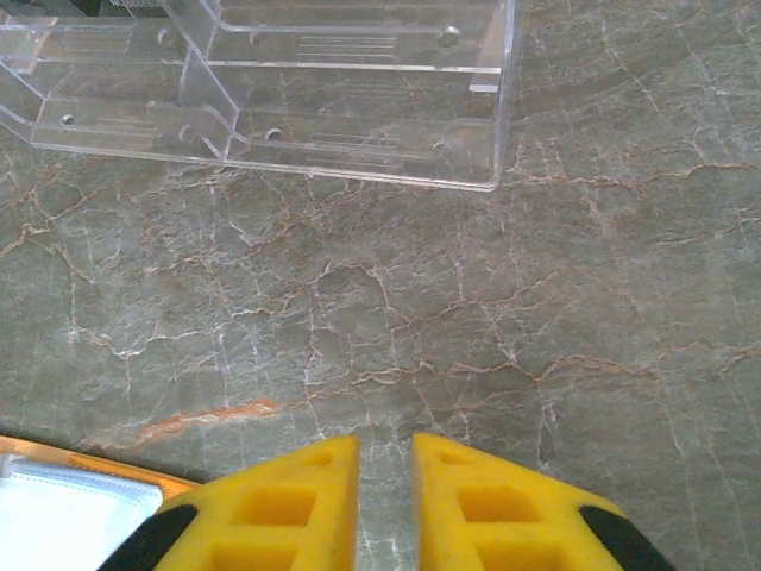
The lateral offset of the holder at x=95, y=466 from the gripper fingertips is 9.8 cm to the left.
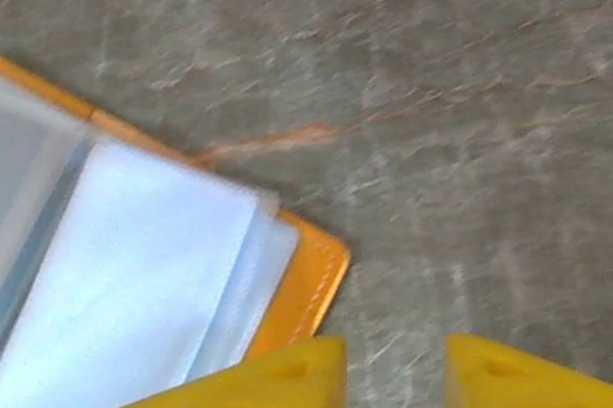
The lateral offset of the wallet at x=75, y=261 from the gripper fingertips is 9.1 cm to the left.
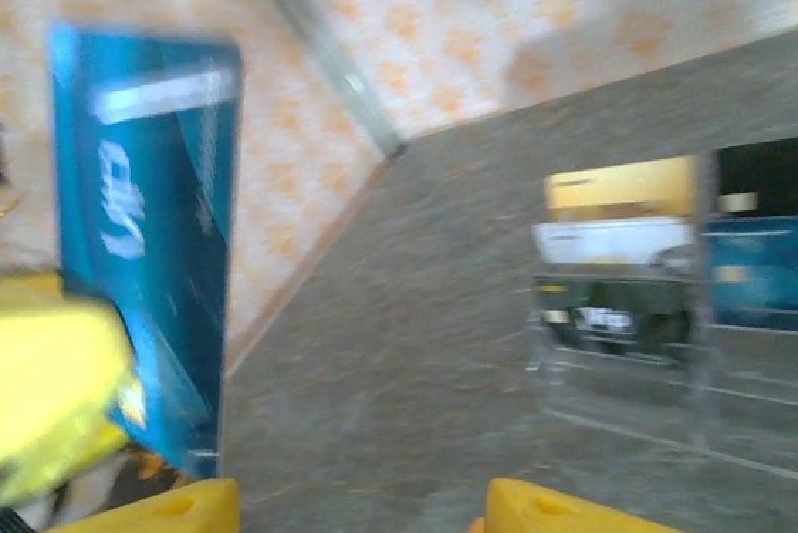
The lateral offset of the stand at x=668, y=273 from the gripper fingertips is 16.2 cm to the right.
